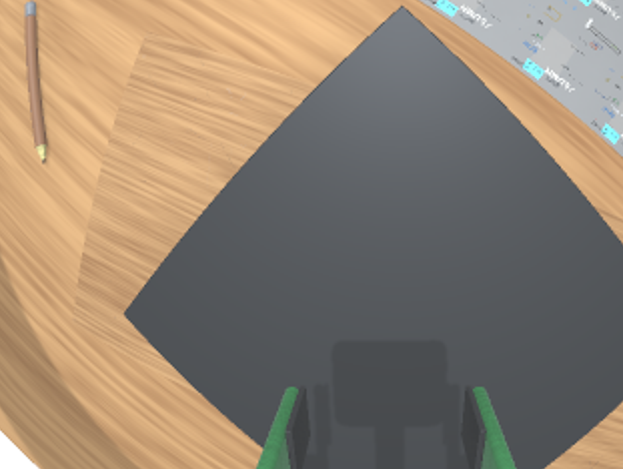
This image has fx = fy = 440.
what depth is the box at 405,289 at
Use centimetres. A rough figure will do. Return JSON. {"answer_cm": 21}
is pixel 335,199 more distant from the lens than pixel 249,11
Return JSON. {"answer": false}
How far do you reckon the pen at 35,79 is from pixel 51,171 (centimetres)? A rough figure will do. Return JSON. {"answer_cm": 7}
